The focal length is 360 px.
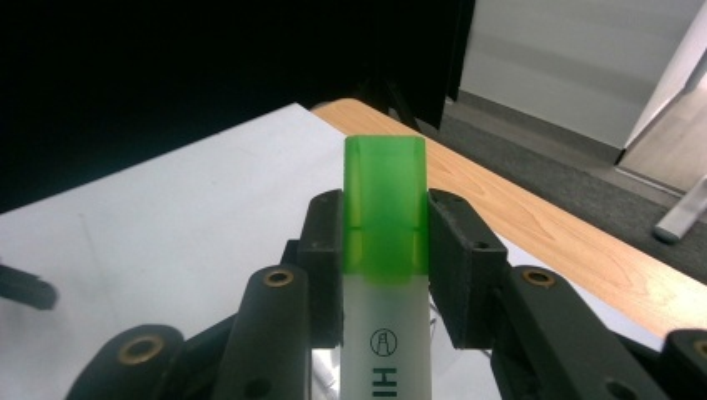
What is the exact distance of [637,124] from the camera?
1.277 metres

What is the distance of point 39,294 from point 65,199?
18.5cm

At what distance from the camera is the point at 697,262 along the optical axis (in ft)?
3.419

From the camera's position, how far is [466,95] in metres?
1.740

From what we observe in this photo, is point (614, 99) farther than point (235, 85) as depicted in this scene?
Yes

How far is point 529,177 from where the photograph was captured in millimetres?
1344

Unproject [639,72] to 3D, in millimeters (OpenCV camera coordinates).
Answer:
(942, -418, 1182)

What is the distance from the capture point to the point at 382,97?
1398 millimetres

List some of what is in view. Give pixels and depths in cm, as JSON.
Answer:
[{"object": "green highlighter", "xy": [384, 250], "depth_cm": 8.4}]

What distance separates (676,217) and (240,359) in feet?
4.775

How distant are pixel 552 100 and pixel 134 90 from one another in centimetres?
144.2

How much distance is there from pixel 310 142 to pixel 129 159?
0.515 meters

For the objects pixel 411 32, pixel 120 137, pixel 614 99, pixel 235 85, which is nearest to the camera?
pixel 120 137

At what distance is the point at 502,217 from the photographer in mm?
368

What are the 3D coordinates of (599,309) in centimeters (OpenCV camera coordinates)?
(18.9, 8.4, 27.6)

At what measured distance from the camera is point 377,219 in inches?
3.40

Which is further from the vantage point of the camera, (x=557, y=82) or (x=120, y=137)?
(x=557, y=82)

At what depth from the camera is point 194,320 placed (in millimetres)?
275
